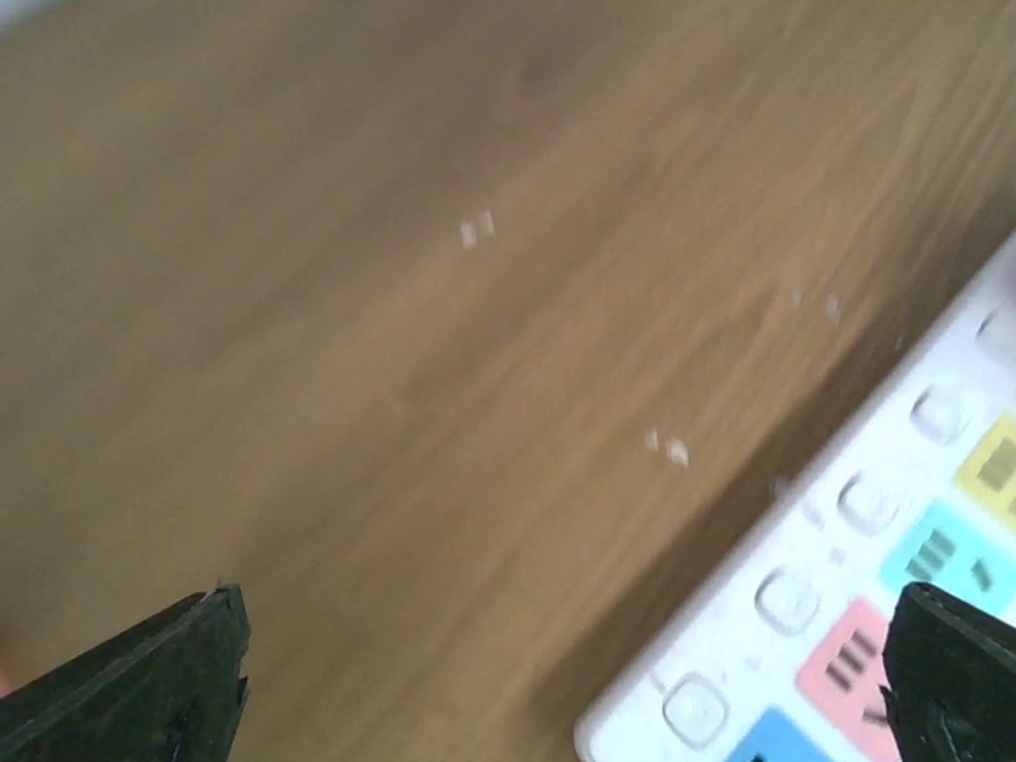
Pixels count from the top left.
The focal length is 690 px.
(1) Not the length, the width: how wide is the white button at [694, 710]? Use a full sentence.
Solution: The estimated width of the white button at [694, 710] is 0.6 inches.
